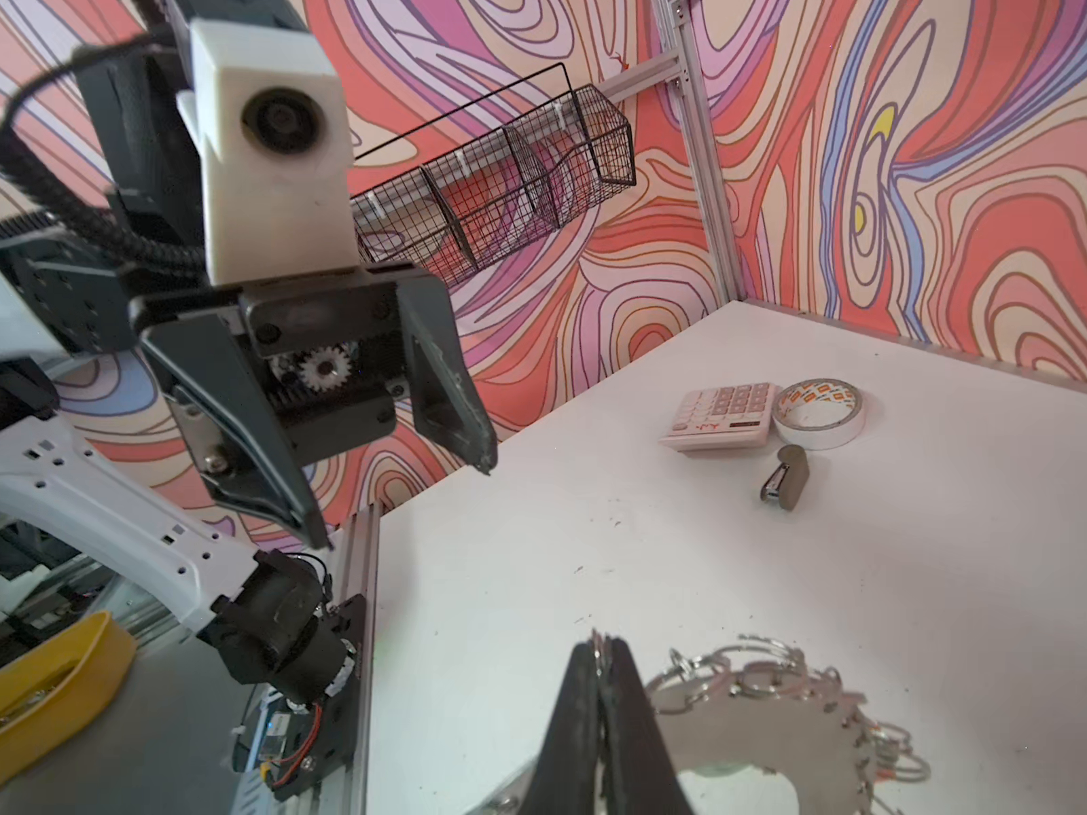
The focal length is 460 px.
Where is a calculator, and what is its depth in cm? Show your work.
Position in the image: (721, 417)
Opposite edges: (673, 419), (770, 414)
Apparent size = sqrt((770 - 673)^2 + (419 - 414)^2) = 97 px
True size: about 11.4 cm
Distance from the camera = focal length * true size / apparent size = 460 * 11.4 / 97 = 54.1 cm
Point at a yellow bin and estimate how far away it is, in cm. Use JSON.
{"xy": [77, 672], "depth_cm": 55.8}
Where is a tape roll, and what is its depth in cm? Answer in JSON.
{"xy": [820, 405], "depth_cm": 50.3}
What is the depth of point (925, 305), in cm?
55.8
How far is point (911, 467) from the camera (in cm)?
42.1
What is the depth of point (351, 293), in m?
0.176
